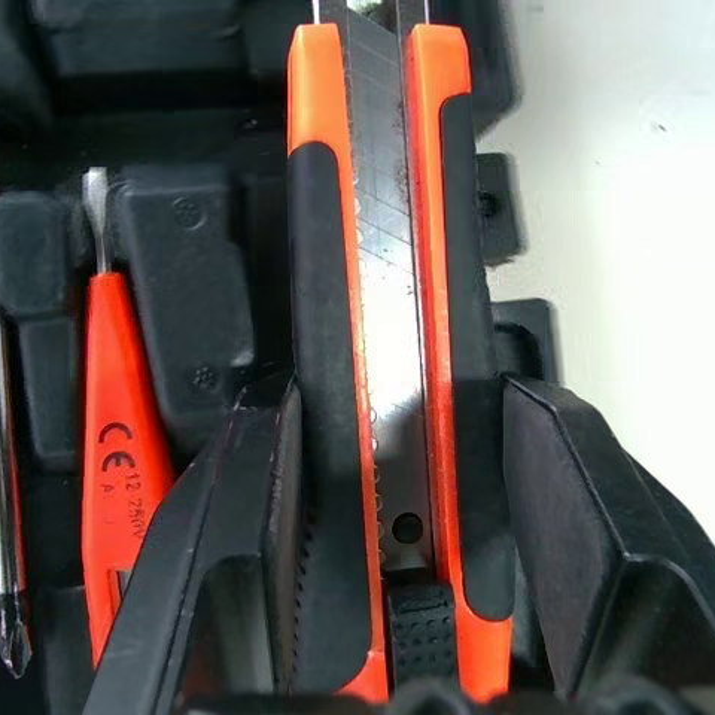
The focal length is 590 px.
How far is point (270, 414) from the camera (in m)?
0.086
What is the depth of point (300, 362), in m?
0.096
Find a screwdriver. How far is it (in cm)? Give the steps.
Pixel: (130, 472)
Edge pixels: (85, 417), (160, 417)
Span in pixels = 160 − 85 = 75 px
Actual span ≈ 1.1 cm
Distance from the camera = focal length × actual span ÷ span in pixels = 590 × 1.1 ÷ 75 = 8.7 cm
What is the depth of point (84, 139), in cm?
11.0
